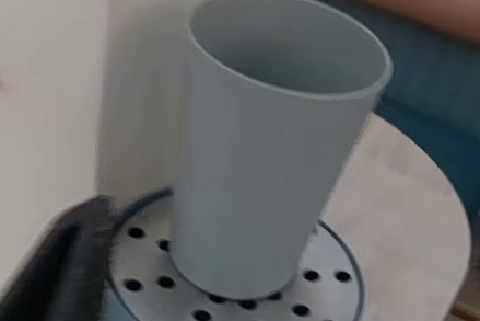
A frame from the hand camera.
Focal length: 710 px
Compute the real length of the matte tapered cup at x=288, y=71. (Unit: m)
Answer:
~0.125 meters
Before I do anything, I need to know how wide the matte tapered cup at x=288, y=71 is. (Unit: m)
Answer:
~0.064 meters
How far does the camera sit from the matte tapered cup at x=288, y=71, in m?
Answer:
~0.299 meters
